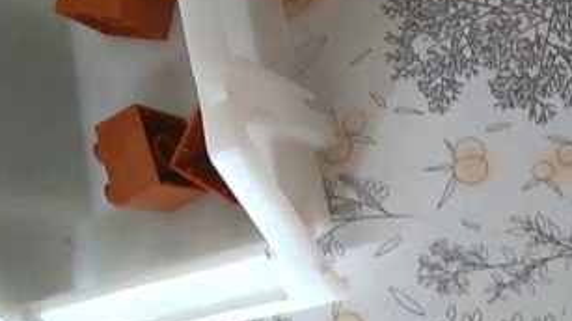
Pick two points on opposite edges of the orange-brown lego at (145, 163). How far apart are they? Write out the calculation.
Actual span ≈ 3.7 cm
Opposite edges: (132, 107), (156, 209)
Span in the image = √((156 - 132)² + (209 - 107)²) = 105 px
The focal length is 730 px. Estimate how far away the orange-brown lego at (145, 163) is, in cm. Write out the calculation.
Distance from the camera = focal length · actual span / span in the image = 730 · 3.7 / 105 = 25.7 cm
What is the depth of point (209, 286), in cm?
22.1
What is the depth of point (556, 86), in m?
0.229
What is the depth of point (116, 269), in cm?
28.1
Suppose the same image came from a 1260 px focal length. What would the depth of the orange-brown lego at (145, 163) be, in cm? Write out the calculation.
Distance from the camera = focal length · actual span / span in the image = 1260 · 3.7 / 105 = 44.4 cm
